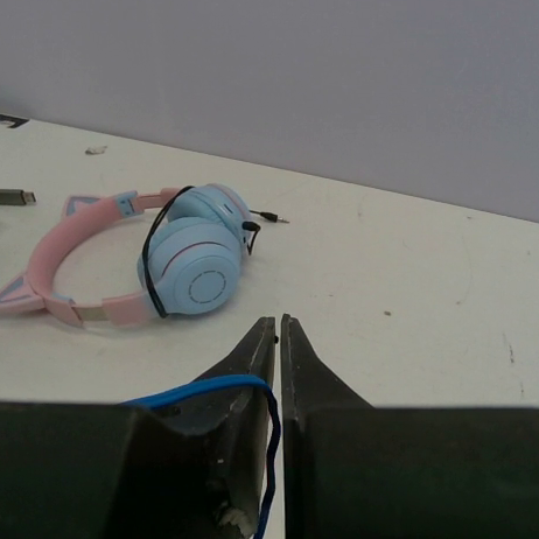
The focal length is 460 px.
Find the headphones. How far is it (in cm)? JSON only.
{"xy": [190, 259], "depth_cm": 36.4}
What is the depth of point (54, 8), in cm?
58.4
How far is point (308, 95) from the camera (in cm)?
55.0
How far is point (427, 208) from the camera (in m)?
0.567
